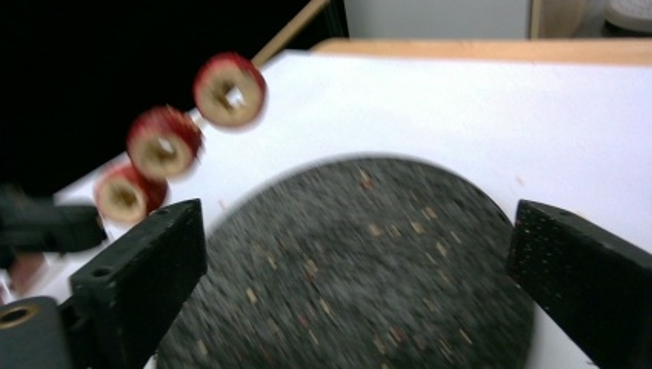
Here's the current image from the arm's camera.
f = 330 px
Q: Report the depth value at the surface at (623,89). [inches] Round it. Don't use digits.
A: ten inches
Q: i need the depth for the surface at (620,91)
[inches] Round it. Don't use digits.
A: ten inches
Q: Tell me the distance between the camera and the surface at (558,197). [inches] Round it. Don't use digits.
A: eight inches
